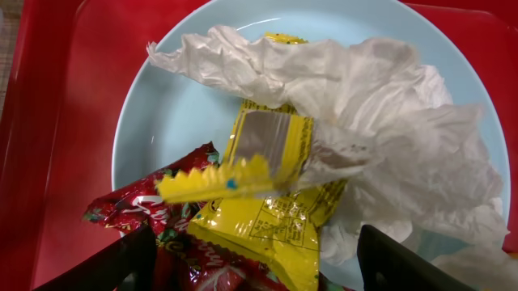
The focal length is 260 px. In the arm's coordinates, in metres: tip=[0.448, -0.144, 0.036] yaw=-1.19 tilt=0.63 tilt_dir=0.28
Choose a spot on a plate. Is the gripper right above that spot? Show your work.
Plate: at (179, 113)
Where the gripper would land: (256, 239)
Error right in the image ~ -0.038 m
Error up in the image ~ 0.056 m
Image right, in the arm's axes = (cos(yaw), sin(yaw)) = (cos(-1.19), sin(-1.19)) = (0.372, -0.928)
Image up, in the arm's axes = (-sin(yaw), cos(yaw)) = (0.928, 0.372)
Move = error right * image right + error up * image up = -0.038 * (0.372, -0.928) + 0.056 * (0.928, 0.372) = (0.038, 0.056) m
Goal = tip + move = (0.448, -0.144) + (0.038, 0.056) = (0.486, -0.088) m
Length of the move = sqrt(0.038**2 + 0.056**2) = 0.068 m
Lined up (within 0.02 m)? 0.068 >= 0.02, so no
